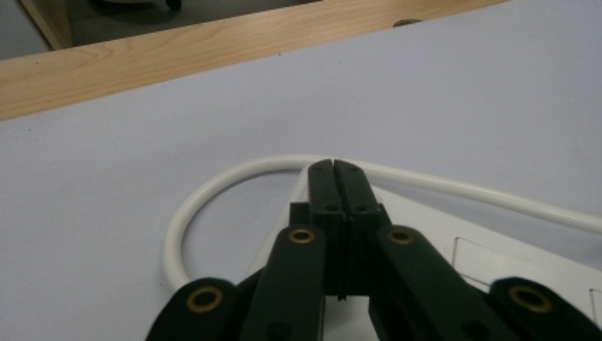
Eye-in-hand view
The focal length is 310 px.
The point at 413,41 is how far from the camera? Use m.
0.229 metres
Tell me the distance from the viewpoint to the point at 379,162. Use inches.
6.2 inches
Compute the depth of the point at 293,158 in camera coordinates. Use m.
0.149 metres
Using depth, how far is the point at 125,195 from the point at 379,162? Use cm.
12.3 centimetres
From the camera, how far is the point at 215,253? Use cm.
12.5 centimetres
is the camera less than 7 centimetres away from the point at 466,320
yes
